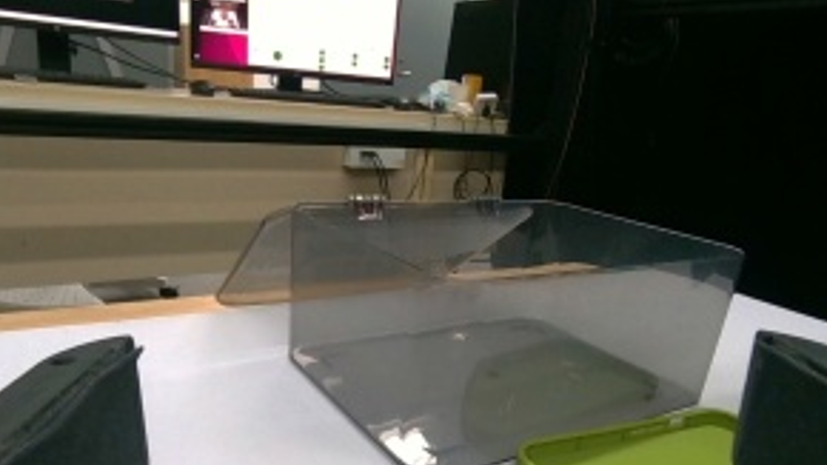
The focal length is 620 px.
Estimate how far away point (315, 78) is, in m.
1.82
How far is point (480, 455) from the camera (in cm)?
29.6
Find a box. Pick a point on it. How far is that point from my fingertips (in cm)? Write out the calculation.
Where the fingertips would meet: pixel (427, 360), depth: about 11.4 cm
Box: pixel (506, 323), depth: about 27.3 cm
Ahead = object depth - fingertip depth = 27.3 - 11.4 = 15.9 cm
Right of the fingertips: about 4.8 cm
Down from the fingertips: about -0.6 cm
Distance = sqrt(ahead^2 + right^2 + down^2) = sqrt(15.9^2 + 4.8^2 + (-0.6)^2) = 16.6 cm
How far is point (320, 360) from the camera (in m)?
0.36
